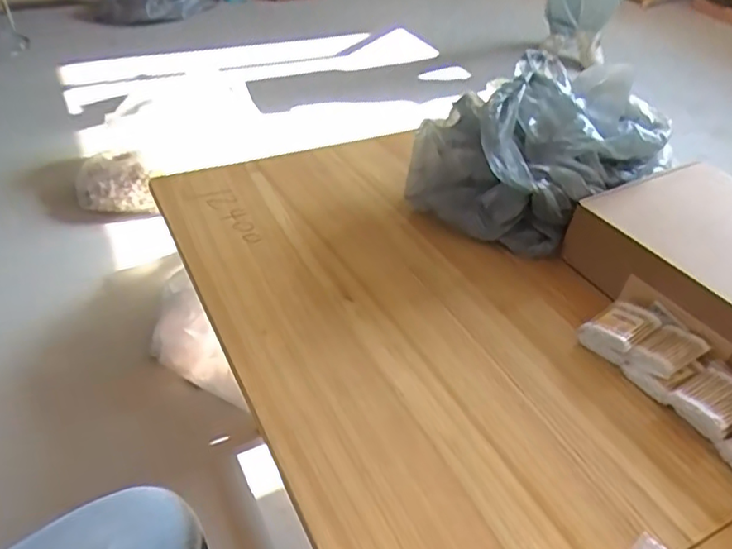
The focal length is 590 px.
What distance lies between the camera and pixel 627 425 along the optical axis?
598 millimetres

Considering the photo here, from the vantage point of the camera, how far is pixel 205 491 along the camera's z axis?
42.61 inches

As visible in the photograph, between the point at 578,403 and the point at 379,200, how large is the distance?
0.399 meters

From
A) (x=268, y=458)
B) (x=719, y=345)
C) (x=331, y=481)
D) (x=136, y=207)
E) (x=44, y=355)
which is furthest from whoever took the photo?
(x=136, y=207)

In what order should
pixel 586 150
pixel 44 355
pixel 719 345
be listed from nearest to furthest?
pixel 719 345 < pixel 586 150 < pixel 44 355

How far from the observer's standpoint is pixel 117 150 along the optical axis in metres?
1.820

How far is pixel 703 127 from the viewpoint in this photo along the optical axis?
209.4 cm

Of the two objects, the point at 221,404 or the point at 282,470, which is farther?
the point at 221,404

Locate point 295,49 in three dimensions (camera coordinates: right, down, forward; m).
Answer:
(-0.262, -0.839, 2.202)

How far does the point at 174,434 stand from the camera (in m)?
1.135

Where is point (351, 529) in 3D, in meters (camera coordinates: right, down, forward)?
(-0.012, 0.211, 0.490)

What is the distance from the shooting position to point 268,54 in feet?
7.059

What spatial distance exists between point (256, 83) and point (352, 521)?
1.866 m

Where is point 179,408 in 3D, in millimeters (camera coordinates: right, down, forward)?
(-368, 264, 1164)

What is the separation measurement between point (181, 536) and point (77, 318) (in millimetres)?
993

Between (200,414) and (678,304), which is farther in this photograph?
(200,414)

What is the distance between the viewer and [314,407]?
565mm

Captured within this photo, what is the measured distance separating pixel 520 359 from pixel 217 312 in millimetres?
353

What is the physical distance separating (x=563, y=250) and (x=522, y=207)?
0.262ft

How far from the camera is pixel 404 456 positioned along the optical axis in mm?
548

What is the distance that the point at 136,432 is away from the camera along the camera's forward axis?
115.6 cm

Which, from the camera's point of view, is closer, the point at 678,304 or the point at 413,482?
the point at 413,482

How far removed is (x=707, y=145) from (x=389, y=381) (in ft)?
6.296
